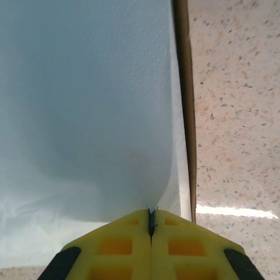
| est. distance the spot at x=250, y=37 to the white napkin @ x=68, y=105 | 11.7 cm |
| depth of the white napkin @ x=68, y=105 | 14.0 cm |
| camera proximity the spot at x=114, y=228 vs the spot at x=157, y=121 | the spot at x=114, y=228 |
| the spot at x=229, y=18 depth (from camera) | 12.9 cm |
| the spot at x=35, y=214 camera distance | 17.1 cm |
| viewer distance to the spot at x=223, y=86 | 14.1 cm |
| depth to the spot at x=169, y=169 | 14.9 cm |
